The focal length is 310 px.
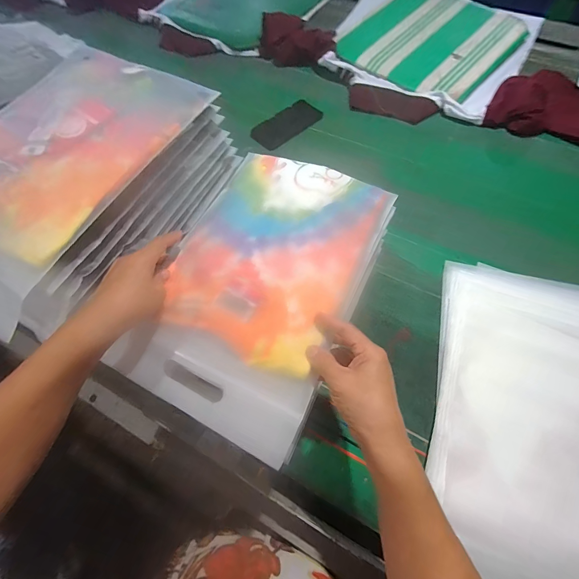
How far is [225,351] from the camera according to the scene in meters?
0.34

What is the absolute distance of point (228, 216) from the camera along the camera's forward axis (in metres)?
0.42

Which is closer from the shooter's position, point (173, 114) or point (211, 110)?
point (173, 114)

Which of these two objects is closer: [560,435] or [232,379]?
[232,379]

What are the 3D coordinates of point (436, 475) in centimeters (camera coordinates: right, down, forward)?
(18.4, 23.3, 38.2)

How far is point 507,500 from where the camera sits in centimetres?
36.7

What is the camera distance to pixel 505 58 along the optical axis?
795 millimetres

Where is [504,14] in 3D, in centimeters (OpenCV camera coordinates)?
(58.5, -74.5, 82.8)

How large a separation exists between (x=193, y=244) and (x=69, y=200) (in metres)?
0.14

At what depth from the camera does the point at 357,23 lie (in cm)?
88.3

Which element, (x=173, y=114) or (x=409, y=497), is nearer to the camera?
(x=409, y=497)

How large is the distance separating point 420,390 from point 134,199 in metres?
0.45

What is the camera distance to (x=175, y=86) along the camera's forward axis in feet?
1.25

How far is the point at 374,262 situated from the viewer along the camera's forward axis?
52.2cm

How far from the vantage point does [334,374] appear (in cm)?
30.2

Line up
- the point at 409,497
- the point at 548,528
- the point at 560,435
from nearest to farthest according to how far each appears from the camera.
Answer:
1. the point at 409,497
2. the point at 548,528
3. the point at 560,435

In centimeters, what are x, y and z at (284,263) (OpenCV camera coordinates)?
(-0.6, -3.1, 37.5)

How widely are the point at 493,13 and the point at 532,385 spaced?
1.00m

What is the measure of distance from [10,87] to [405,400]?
717mm

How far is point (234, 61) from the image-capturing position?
0.83 meters

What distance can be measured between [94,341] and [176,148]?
25.1 centimetres

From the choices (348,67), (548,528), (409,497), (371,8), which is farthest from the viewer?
(371,8)

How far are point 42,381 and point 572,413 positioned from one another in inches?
24.32
